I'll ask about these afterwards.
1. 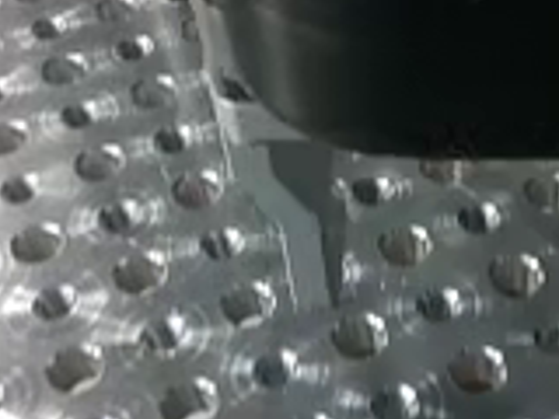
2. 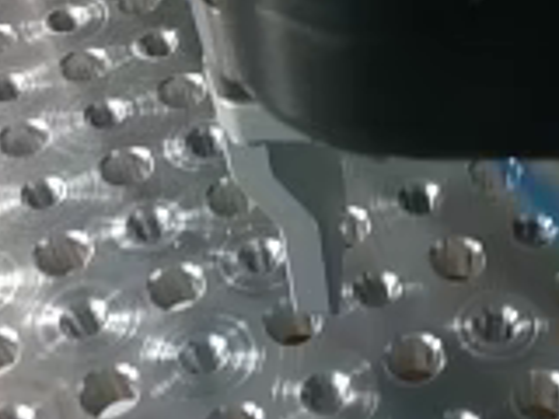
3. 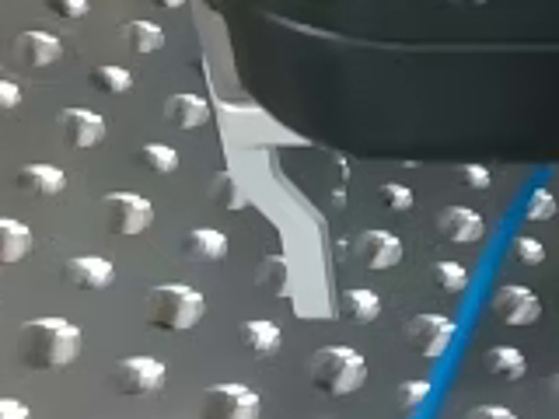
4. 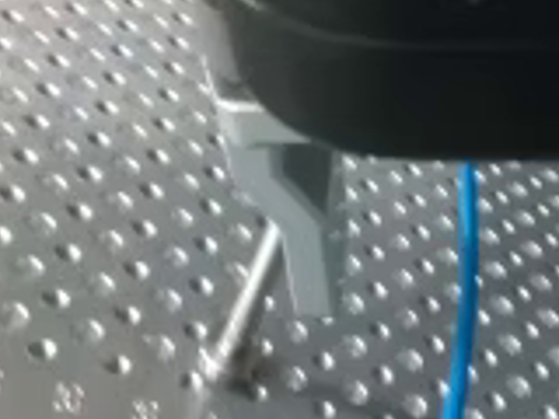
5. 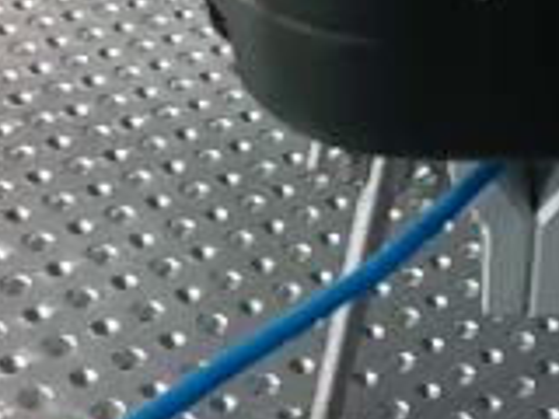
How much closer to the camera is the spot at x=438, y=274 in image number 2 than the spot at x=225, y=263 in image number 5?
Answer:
18.9 centimetres
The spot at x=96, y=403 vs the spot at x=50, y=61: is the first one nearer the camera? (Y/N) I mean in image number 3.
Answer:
Y
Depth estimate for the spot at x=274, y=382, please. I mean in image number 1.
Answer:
16.9 centimetres
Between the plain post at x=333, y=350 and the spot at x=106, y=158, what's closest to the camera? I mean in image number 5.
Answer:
the plain post at x=333, y=350
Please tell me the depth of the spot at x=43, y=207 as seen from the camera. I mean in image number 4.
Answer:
34.4 centimetres
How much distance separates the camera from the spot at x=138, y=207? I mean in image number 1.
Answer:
19.6 centimetres
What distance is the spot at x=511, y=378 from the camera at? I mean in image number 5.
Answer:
33.4 centimetres
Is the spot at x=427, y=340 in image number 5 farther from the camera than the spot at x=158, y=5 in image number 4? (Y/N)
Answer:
N
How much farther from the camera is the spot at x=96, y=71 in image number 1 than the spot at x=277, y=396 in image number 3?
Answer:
5.3 centimetres
